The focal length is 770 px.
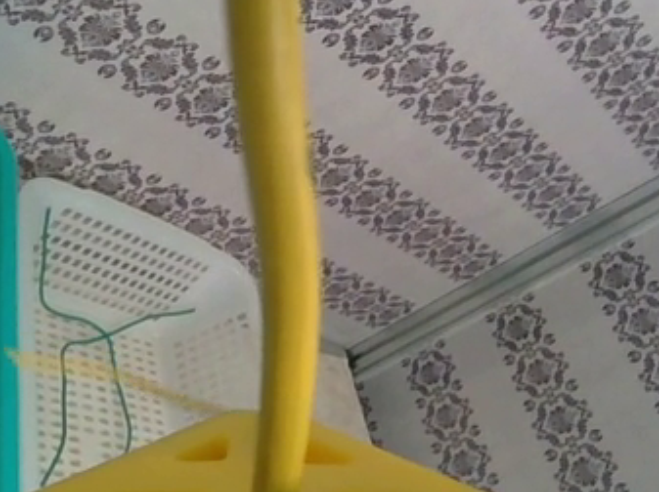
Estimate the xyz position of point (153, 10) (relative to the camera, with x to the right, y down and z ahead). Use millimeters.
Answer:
(-128, -172, 539)

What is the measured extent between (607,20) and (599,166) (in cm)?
23.1

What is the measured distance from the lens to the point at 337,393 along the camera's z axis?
974mm

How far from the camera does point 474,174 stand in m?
0.824

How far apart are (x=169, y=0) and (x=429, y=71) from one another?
0.805ft

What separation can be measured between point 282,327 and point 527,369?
96.9 cm

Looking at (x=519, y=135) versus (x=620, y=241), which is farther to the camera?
(x=620, y=241)

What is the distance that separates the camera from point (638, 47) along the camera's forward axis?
2.369ft

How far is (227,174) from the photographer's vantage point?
717mm

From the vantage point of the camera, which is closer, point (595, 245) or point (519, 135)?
point (519, 135)

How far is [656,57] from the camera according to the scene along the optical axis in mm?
740

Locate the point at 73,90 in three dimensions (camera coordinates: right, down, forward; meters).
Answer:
(-0.201, -0.122, 0.581)

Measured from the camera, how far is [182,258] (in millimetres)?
677

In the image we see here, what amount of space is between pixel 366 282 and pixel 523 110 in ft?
0.996

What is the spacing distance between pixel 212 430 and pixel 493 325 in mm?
957

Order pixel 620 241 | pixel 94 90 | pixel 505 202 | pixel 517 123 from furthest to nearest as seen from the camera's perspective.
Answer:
pixel 620 241
pixel 505 202
pixel 517 123
pixel 94 90

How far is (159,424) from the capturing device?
677 millimetres

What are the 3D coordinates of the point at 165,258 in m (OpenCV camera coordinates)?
(-0.144, 0.011, 0.667)

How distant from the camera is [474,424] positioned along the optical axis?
0.992 metres

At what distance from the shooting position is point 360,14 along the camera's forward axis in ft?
1.962

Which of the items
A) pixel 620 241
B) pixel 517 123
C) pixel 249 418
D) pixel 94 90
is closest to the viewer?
pixel 249 418

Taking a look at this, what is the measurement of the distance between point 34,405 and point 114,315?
0.416 ft

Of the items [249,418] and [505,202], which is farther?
[505,202]
